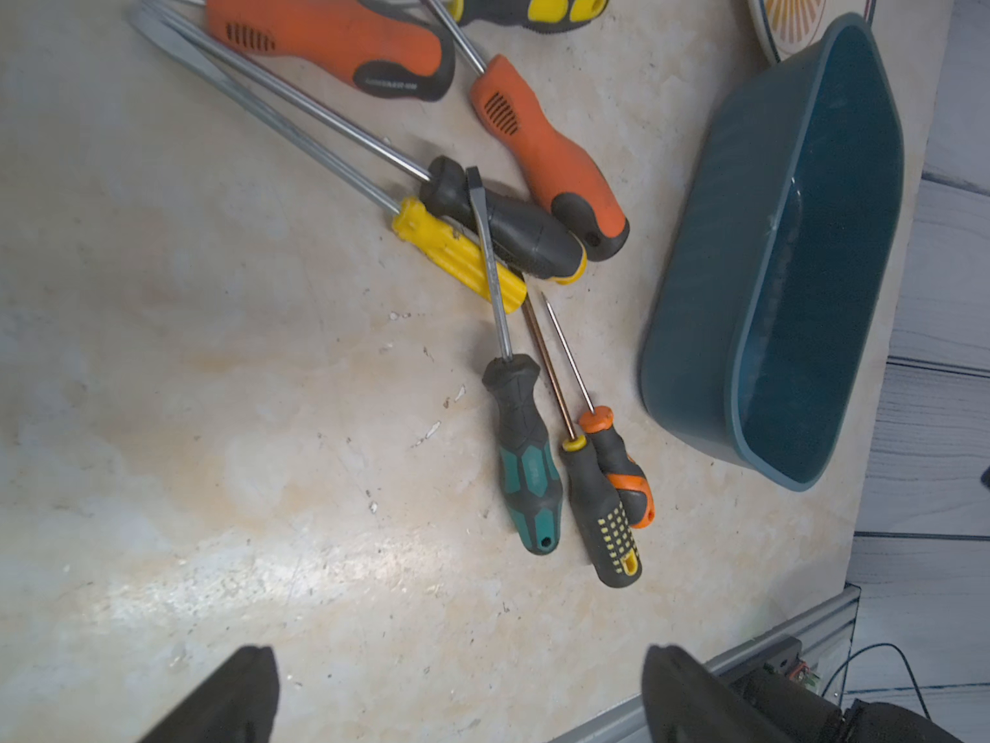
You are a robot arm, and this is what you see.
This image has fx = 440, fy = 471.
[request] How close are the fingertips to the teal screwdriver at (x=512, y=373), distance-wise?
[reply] 0.123 meters.
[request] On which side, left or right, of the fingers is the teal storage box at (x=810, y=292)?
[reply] Right.
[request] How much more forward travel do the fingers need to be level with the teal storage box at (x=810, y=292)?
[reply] 0.263 meters.
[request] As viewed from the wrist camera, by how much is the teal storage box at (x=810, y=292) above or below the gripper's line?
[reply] Up: 0.014 meters.
